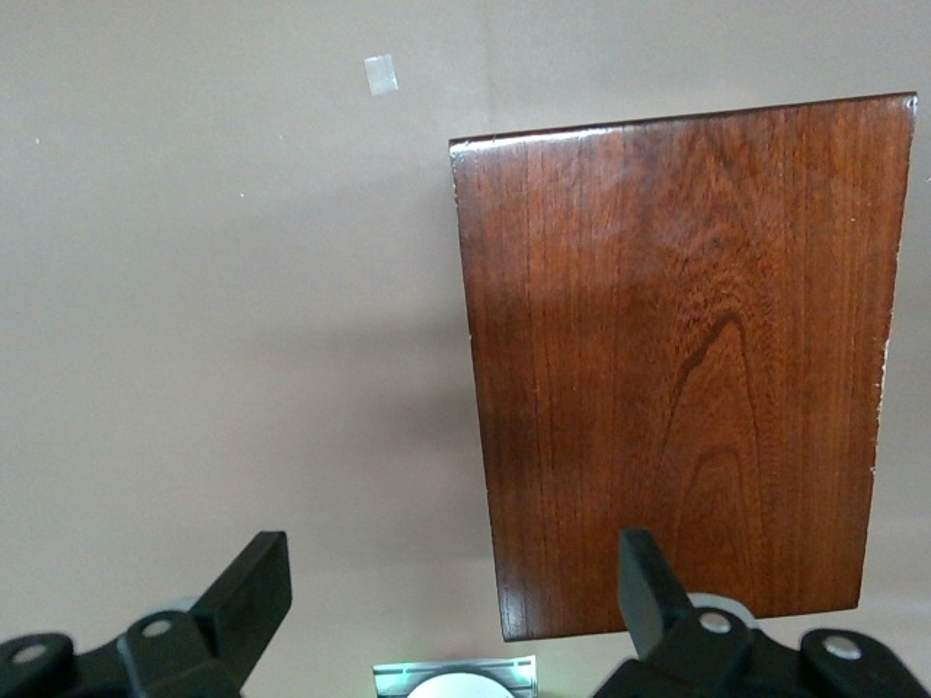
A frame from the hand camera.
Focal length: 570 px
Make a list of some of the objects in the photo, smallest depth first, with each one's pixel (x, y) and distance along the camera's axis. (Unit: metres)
1. brown wooden board: [680, 326]; 0.338 m
2. white tape piece: [380, 70]; 0.486 m

